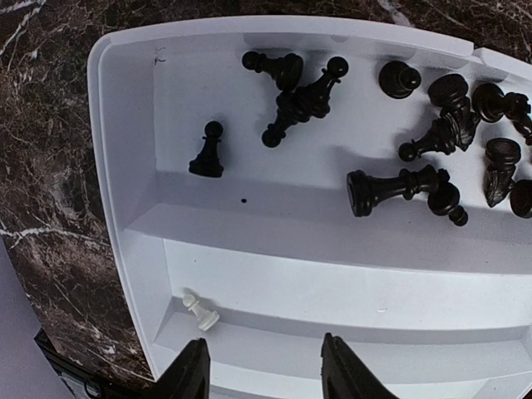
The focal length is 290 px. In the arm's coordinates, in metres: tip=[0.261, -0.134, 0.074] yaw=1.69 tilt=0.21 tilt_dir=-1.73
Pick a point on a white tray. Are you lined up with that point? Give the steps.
White tray: pixel (427, 297)
Where the gripper would land: (286, 265)
Error right in the image ≈ 0.082 m
Error up in the image ≈ -0.017 m
Image right, in the arm's axes = (cos(yaw), sin(yaw)) = (cos(1.69), sin(1.69)) = (-0.119, 0.993)
Image up, in the arm's axes = (-sin(yaw), cos(yaw)) = (-0.993, -0.119)
Move = error right × image right + error up × image up = 0.082 × (-0.119, 0.993) + (-0.017) × (-0.993, -0.119) = (0.007, 0.083) m
New position = tip + move = (0.261, -0.134) + (0.007, 0.083) = (0.268, -0.051) m
Length of the move = √(0.007² + 0.083²) = 0.083 m
Lined up (within 0.02 m)? 0.083 ≥ 0.02, so no
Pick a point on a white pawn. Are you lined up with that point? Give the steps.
White pawn: pixel (208, 317)
Where the gripper would land: (286, 265)
Error right in the image ≈ -0.045 m
Error up in the image ≈ -0.038 m
Image right, in the arm's axes = (cos(yaw), sin(yaw)) = (cos(1.69), sin(1.69)) = (-0.119, 0.993)
Image up, in the arm's axes = (-sin(yaw), cos(yaw)) = (-0.993, -0.119)
Move = error right × image right + error up × image up = -0.045 × (-0.119, 0.993) + (-0.038) × (-0.993, -0.119) = (0.043, -0.040) m
New position = tip + move = (0.261, -0.134) + (0.043, -0.040) = (0.304, -0.174) m
Length of the move = √(0.043² + (-0.040)²) = 0.059 m
Lined up (within 0.02 m)? 0.059 ≥ 0.02, so no
